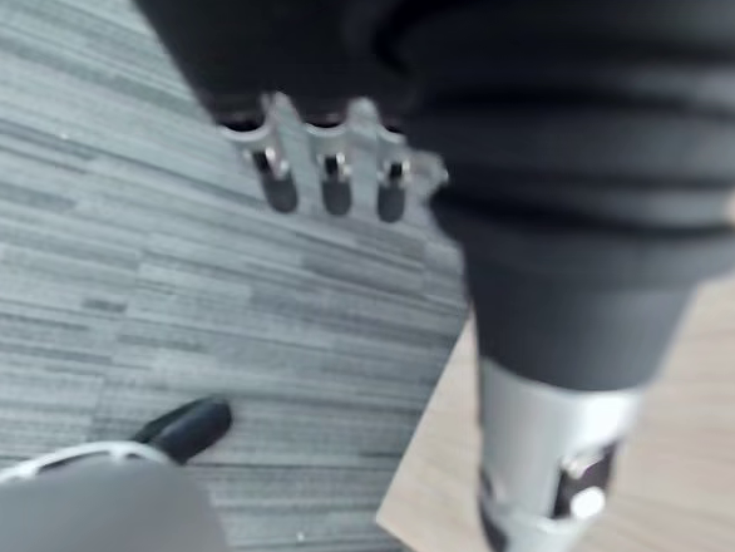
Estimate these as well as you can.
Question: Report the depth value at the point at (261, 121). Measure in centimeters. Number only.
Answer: 10.4

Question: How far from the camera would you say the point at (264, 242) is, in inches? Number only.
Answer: 25.0

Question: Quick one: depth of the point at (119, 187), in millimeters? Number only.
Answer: 569

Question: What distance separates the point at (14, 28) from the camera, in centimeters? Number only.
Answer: 56.3

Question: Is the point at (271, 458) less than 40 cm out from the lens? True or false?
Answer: false

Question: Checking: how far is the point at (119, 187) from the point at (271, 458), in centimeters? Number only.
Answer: 45.4

